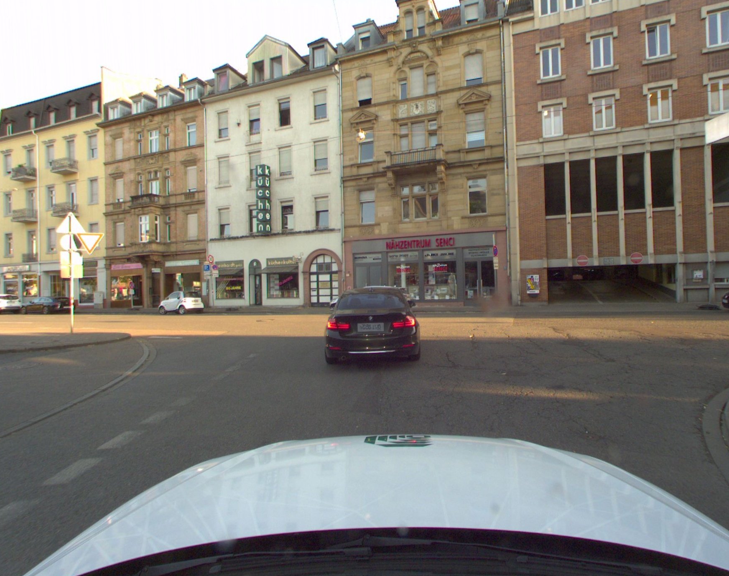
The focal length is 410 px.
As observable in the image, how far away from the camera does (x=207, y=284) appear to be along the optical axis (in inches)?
1262

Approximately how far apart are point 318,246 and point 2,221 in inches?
1428

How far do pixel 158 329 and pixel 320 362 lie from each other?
11273mm

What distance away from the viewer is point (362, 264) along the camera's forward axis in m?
26.9

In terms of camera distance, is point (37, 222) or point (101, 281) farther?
point (37, 222)

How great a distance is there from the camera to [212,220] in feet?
105

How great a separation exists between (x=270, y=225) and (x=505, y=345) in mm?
23029

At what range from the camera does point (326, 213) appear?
1232 inches

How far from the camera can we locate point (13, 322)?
76.2 feet

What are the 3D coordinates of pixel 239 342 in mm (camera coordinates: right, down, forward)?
(-3492, 1511, 11777)

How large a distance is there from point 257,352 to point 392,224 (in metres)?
17.8

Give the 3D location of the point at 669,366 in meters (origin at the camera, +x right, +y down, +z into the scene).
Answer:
(5.10, 1.29, 6.44)

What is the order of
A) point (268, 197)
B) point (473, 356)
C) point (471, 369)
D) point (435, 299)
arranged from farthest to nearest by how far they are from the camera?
1. point (268, 197)
2. point (435, 299)
3. point (473, 356)
4. point (471, 369)

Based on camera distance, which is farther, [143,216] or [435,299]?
[143,216]

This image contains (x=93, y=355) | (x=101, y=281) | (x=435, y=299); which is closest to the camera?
(x=93, y=355)

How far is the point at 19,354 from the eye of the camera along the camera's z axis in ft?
35.7

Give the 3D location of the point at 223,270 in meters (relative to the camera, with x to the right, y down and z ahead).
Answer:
(-10.52, -1.32, 31.27)

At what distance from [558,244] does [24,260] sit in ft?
157

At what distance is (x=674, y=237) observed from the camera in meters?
19.8

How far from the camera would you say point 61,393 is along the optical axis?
22.3 ft

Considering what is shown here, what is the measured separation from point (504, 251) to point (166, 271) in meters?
26.2

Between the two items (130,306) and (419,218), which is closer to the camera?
(419,218)

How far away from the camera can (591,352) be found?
789 centimetres
